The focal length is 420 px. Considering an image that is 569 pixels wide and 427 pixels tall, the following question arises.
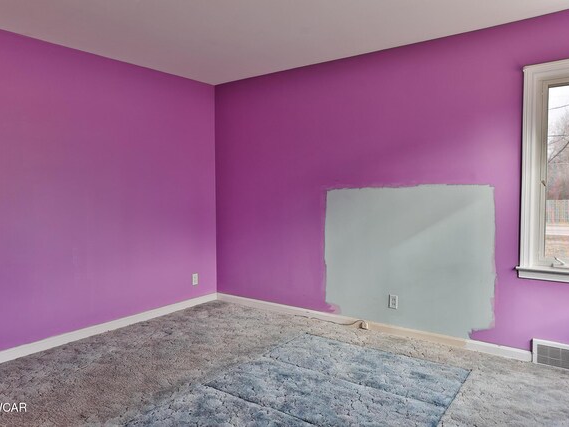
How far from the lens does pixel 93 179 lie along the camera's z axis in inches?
138

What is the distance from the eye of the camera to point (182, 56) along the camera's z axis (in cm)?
357

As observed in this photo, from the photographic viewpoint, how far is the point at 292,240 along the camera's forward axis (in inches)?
164

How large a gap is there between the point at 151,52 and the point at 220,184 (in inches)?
64.0

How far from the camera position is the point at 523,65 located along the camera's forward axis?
296 centimetres

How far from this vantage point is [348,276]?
3.81 m

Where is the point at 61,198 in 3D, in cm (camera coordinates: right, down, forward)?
(-178, -12, 328)

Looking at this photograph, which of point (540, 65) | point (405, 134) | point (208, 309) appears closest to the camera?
point (540, 65)

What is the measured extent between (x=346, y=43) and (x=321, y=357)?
2424 millimetres

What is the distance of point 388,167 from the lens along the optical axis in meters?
3.56

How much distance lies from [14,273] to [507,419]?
332 centimetres

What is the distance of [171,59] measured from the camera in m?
3.65

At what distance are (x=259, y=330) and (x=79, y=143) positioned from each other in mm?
2190

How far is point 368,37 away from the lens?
126 inches

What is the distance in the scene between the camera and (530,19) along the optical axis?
2.92 meters

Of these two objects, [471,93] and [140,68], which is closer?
[471,93]

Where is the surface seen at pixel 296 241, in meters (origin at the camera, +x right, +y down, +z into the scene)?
(0.12, 0.28, 4.13)

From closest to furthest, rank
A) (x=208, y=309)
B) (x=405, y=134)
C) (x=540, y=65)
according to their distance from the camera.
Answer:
(x=540, y=65)
(x=405, y=134)
(x=208, y=309)

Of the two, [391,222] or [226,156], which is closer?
[391,222]

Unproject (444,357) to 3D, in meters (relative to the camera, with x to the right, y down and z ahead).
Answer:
(1.16, 1.04, 3.06)

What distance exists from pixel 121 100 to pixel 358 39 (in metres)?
2.11

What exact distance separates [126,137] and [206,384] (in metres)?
2.31

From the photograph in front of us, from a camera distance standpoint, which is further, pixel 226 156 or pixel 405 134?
pixel 226 156
